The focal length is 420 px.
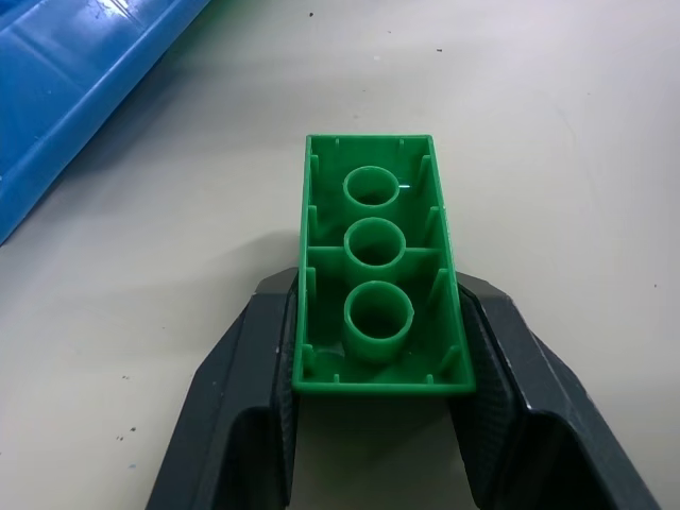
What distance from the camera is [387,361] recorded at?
0.256 feet

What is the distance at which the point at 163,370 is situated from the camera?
9.4 centimetres

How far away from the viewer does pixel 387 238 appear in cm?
8.4

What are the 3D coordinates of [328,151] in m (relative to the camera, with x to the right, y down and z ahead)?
(-0.002, -0.023, 0.094)

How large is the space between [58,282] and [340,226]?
0.076 meters

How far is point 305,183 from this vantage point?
0.281 ft

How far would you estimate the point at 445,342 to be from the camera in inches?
2.94

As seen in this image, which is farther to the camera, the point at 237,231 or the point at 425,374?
the point at 237,231

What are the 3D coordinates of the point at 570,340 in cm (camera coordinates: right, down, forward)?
(5.2, 1.9, 9.5)

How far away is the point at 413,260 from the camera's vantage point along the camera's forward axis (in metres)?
0.082

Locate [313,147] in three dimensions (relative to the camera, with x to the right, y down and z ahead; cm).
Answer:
(-0.6, -2.4, 9.4)

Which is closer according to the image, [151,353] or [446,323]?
[446,323]

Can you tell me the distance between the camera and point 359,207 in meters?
0.087

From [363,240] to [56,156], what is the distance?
0.077 metres

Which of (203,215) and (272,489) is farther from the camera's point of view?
(203,215)

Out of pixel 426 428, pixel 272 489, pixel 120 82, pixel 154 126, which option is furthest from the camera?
pixel 154 126

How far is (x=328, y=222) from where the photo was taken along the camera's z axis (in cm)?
9.4

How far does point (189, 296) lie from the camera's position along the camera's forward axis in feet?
0.343

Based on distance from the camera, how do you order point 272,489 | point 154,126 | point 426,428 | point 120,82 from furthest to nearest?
point 154,126, point 120,82, point 426,428, point 272,489

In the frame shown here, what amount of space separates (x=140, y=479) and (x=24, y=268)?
6.7cm
